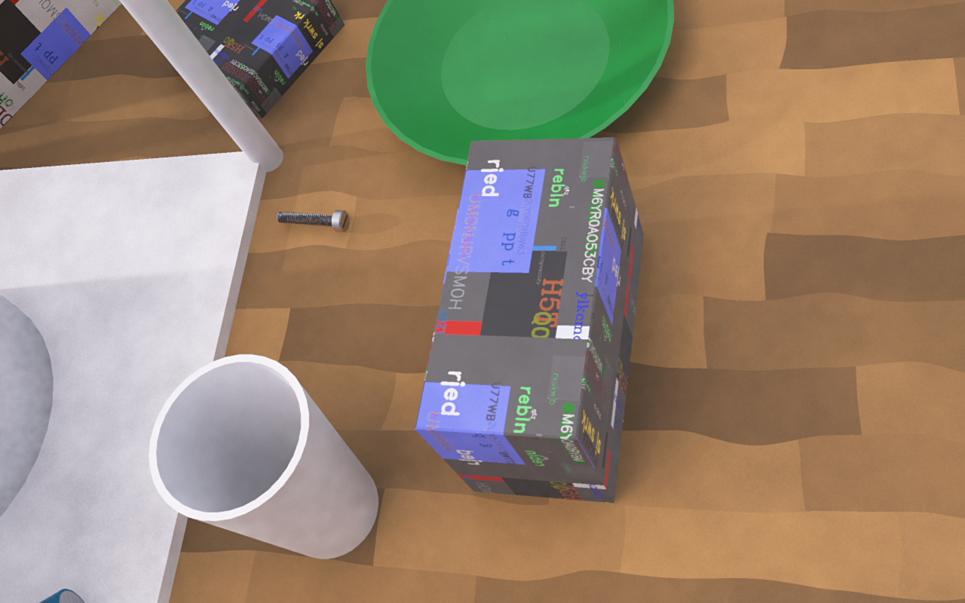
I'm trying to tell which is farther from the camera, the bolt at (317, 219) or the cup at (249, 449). the bolt
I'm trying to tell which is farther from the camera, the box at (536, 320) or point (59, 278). point (59, 278)
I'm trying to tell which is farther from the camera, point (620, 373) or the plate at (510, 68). the plate at (510, 68)
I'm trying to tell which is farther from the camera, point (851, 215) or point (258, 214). point (258, 214)
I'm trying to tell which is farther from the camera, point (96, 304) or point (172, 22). point (96, 304)
